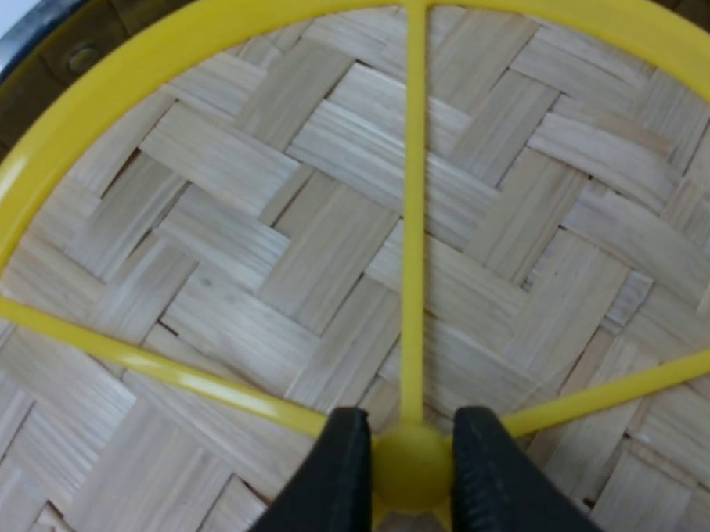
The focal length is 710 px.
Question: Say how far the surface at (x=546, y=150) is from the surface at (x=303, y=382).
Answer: The surface at (x=546, y=150) and the surface at (x=303, y=382) sit about 7.0 centimeters from each other.

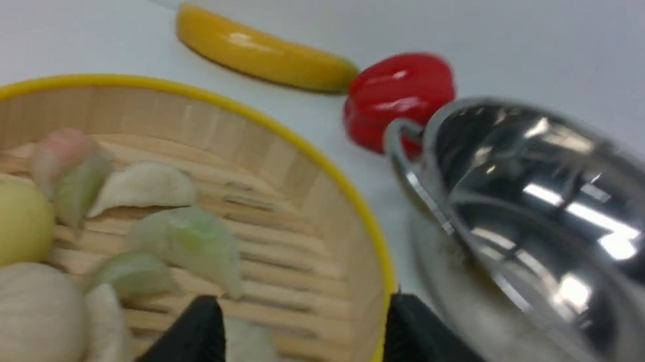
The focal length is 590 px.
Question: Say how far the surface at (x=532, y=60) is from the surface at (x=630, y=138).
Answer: The surface at (x=532, y=60) and the surface at (x=630, y=138) sit about 14.6 centimeters from each other.

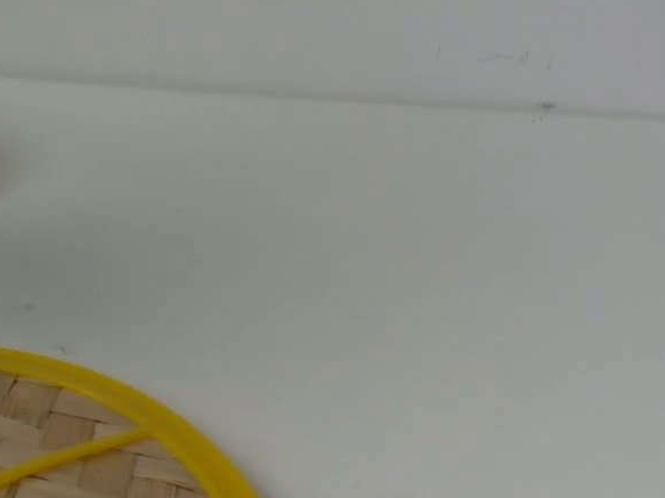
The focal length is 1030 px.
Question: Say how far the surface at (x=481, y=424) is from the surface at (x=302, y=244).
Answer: The surface at (x=481, y=424) and the surface at (x=302, y=244) sit about 12.4 centimeters from each other.

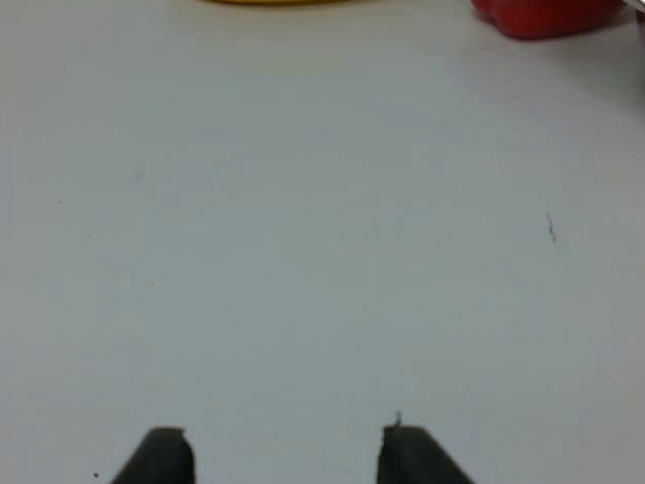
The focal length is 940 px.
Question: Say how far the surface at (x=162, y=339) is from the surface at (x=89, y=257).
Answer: The surface at (x=162, y=339) and the surface at (x=89, y=257) sit about 5.2 centimeters from each other.

